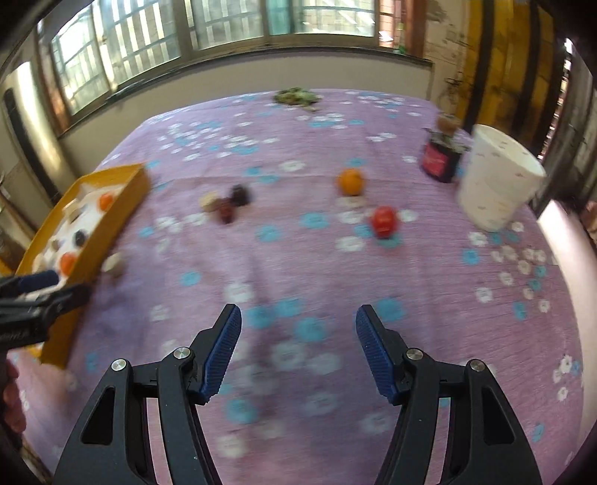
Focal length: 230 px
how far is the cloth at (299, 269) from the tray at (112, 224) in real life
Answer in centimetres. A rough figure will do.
Roughly 25 cm.
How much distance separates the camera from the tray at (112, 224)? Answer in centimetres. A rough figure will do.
Roughly 23 cm.
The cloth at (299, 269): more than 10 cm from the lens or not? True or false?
True.
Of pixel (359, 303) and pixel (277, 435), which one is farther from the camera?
Pixel (359, 303).
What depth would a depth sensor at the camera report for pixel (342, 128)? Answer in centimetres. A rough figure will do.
Roughly 36 cm.
